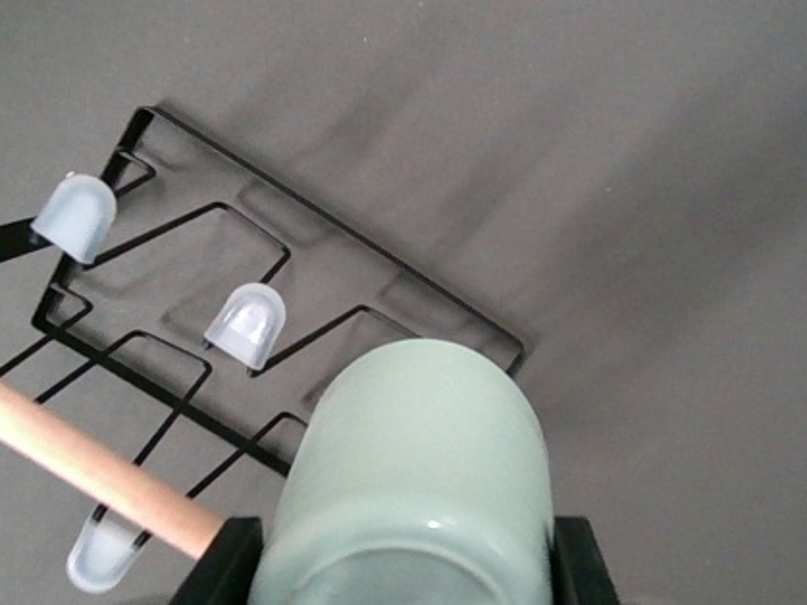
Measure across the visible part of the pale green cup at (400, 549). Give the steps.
Physical size ≈ 5.1 cm
Edge pixels: (266, 549), (547, 549)
Size in the image = 547 - 266 = 281 px
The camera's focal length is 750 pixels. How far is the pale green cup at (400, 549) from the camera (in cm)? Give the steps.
Distance from the camera = focal length × physical size / size in the image = 750 × 5.1 / 281 = 13.6 cm
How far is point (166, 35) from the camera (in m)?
0.352
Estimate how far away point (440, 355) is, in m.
0.197
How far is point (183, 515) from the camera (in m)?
0.223
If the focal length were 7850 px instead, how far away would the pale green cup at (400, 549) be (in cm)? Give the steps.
Distance from the camera = focal length × physical size / size in the image = 7850 × 5.1 / 281 = 142.5 cm
